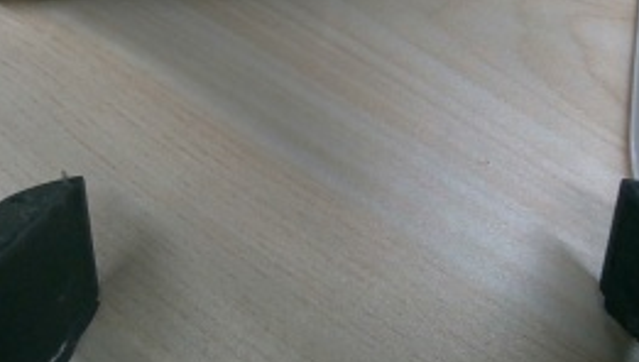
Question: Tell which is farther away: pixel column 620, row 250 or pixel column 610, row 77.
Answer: Pixel column 610, row 77.

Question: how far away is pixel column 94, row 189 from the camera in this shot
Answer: ~0.104 m.

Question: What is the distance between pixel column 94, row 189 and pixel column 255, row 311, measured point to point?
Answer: ~0.041 m.

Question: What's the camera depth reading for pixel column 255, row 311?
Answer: ~0.095 m.

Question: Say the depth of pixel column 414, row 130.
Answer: ~0.113 m.

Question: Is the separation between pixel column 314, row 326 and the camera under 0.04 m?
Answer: No.

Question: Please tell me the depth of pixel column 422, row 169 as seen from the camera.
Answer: ~0.109 m.

